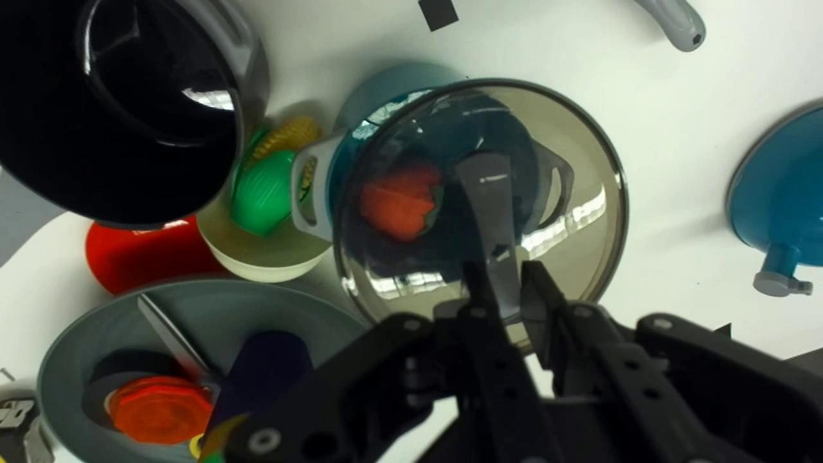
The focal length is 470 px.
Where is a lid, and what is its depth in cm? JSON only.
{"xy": [490, 150], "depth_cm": 17.3}
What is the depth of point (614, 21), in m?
0.29
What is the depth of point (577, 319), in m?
0.12
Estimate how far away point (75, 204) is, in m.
0.22
